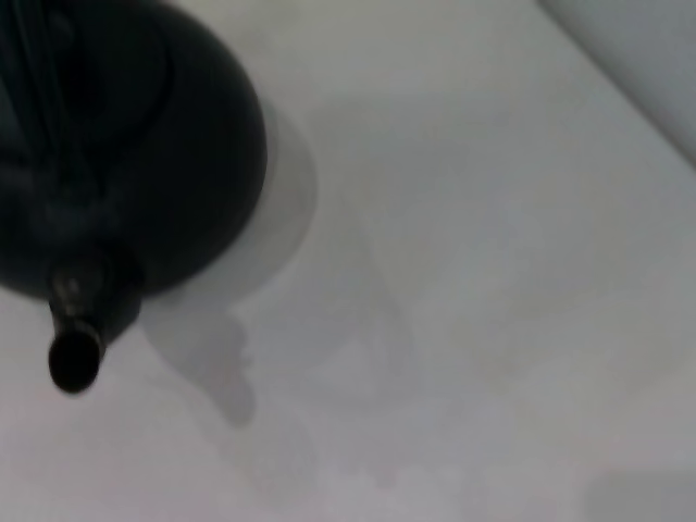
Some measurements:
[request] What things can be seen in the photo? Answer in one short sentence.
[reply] A dark teapot or kettle with a spout sits on a pale surface.
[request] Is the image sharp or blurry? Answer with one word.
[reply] Blurry
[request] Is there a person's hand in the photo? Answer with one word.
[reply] No
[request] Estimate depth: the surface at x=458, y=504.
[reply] Around 254 mm.
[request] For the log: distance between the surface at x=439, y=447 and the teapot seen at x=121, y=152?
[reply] Roughly 164 mm in a straight line.
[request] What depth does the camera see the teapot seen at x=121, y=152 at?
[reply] 231 mm or so.
